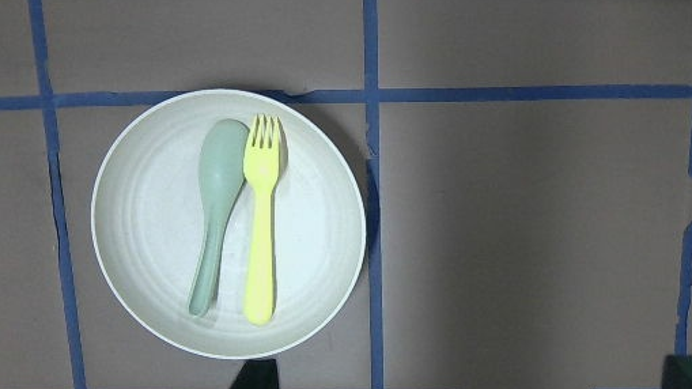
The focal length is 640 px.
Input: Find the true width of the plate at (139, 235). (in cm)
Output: Best guess: 20.2 cm.
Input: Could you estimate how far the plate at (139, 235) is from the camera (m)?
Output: The camera is 0.486 m from the plate at (139, 235).
